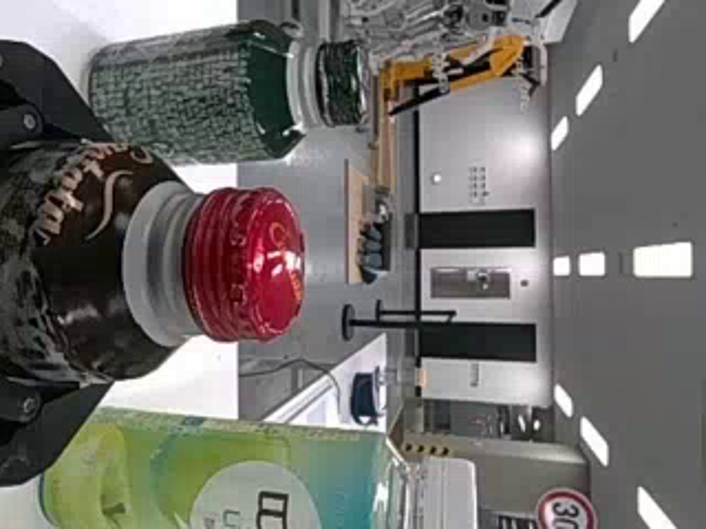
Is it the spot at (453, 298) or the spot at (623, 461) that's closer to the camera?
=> The spot at (623, 461).
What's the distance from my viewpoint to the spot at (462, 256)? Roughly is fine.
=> Approx. 9.3 m.
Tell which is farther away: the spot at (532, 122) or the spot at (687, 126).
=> The spot at (532, 122).
